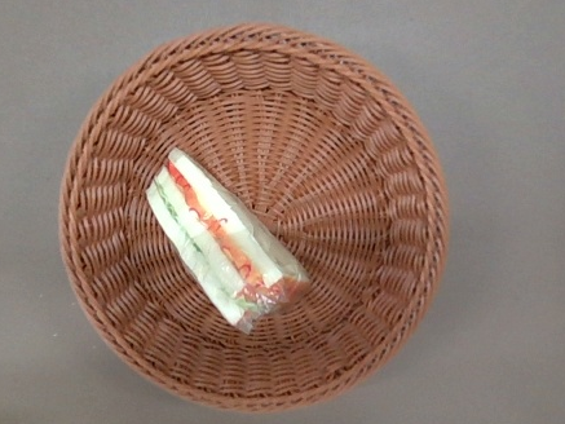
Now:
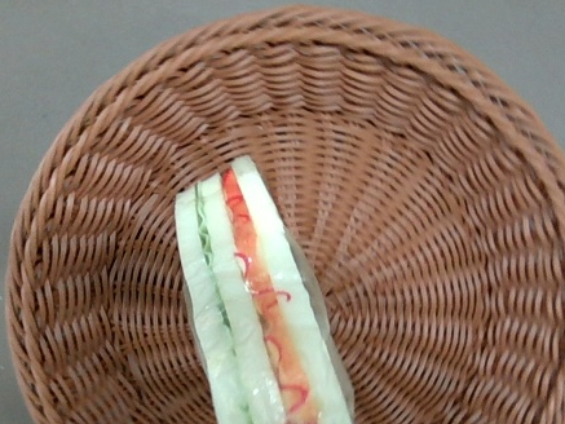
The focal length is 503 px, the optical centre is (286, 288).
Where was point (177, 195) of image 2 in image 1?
[146, 191]
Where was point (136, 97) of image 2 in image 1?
[94, 144]
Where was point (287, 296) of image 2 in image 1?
[225, 220]
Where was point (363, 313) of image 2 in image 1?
[294, 213]
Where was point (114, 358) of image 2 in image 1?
[157, 310]
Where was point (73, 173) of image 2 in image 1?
[79, 205]
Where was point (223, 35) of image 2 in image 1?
[124, 84]
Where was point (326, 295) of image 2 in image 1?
[265, 211]
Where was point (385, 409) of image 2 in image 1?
[341, 269]
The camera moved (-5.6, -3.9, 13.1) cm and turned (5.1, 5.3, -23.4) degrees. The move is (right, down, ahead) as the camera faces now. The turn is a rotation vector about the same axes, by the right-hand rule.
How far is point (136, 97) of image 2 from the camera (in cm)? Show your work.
In image 1: (94, 144)
Lens distortion: small
Corrected for the turn = (94, 144) rotated by (-5.1, -5.3, 23.4) degrees = (112, 113)
Shift in x = 112 - 136 = -24 px
Pixels from centre = 112 - 286 = -174 px
Depth = (focal length · move right - pixels from centre · move ahead) / shift = (503 · (-5.6) - (-174) · 13.1) / (-24) = (-2816.8 - (-2279.4)) / (-24) = -537.4 / (-24) = 22.4 cm
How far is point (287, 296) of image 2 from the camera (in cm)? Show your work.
In image 1: (225, 220)
Lens distortion: small
Corrected for the turn = (225, 220) rotated by (-5.1, -5.3, 23.4) degrees = (203, 235)
Shift in x = 203 - 287 = -84 px
Pixels from centre = 203 - 286 = -83 px
Depth = (focal length · move right - pixels from centre · move ahead) / shift = (503 · (-5.6) - (-83) · 13.1) / (-84) = (-2816.8 - (-1087.3)) / (-84) = -1729.5 / (-84) = 20.6 cm
